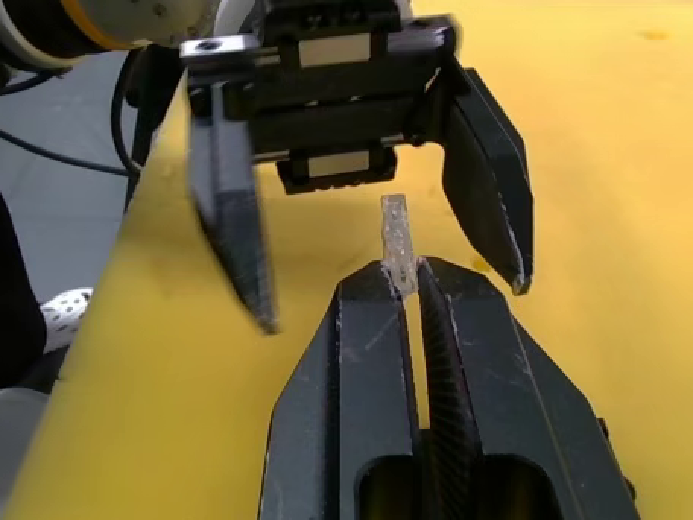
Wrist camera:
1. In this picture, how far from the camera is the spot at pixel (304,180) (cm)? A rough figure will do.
18 cm
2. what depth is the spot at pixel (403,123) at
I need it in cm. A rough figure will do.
18 cm
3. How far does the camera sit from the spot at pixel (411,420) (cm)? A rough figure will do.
6 cm
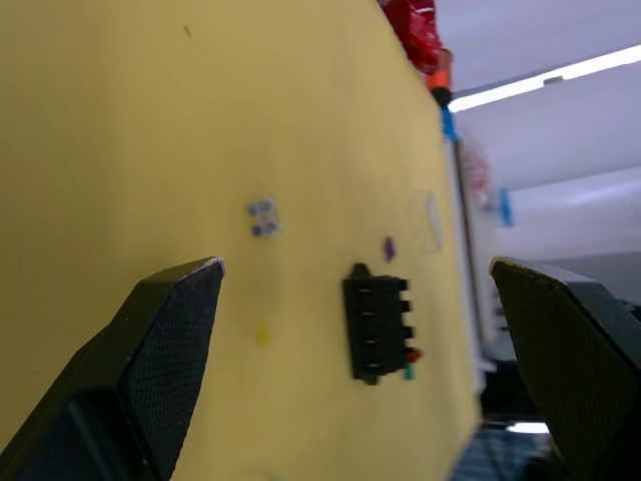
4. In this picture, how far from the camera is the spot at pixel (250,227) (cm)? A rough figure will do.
18 cm
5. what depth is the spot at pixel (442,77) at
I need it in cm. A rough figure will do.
61 cm
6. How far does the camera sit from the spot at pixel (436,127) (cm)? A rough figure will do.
57 cm
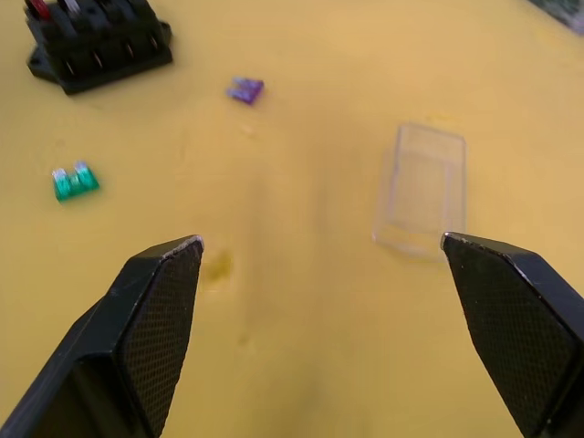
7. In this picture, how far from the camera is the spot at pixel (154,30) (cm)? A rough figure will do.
20 cm
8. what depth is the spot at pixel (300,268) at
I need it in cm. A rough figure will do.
16 cm
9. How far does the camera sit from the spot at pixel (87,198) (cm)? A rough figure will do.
16 cm
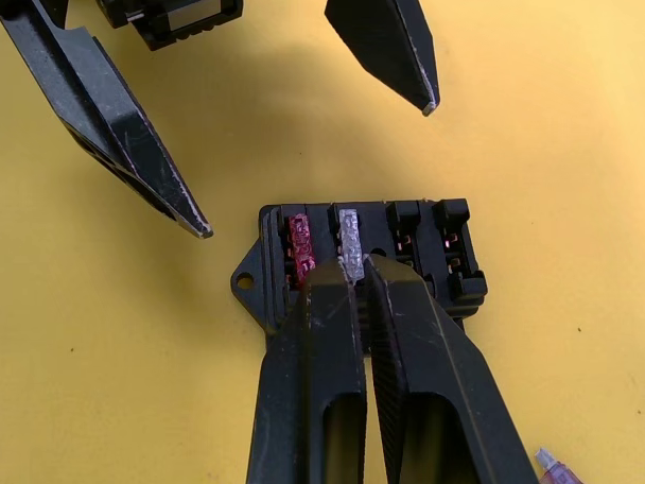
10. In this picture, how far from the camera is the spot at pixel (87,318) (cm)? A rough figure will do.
12 cm
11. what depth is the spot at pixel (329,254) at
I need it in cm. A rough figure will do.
13 cm
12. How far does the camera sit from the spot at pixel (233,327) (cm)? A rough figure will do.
13 cm
